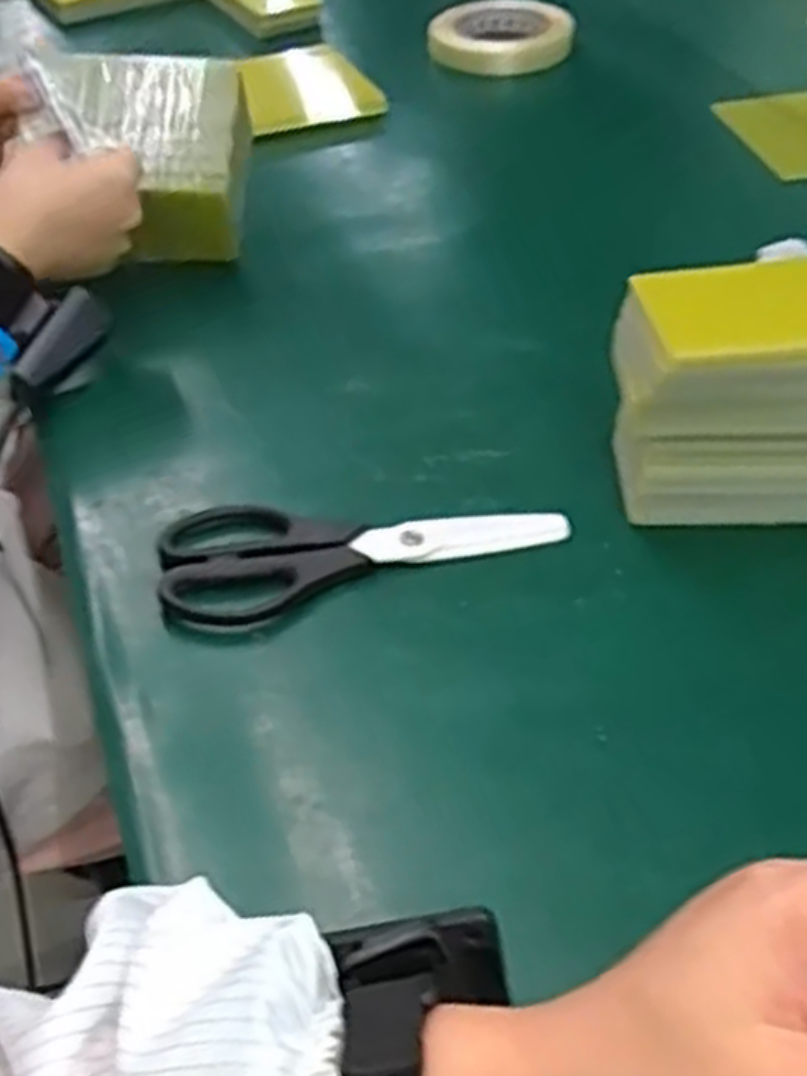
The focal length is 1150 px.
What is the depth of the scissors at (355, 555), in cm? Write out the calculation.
Edge pixels: (158, 540), (570, 537)
Actual size across the view: about 20.3 cm
Apparent size = sqrt((570 - 158)^2 + (540 - 537)^2) = 412 px
Distance from the camera = focal length * actual size / apparent size = 1150 * 20.3 / 412 = 56.7 cm
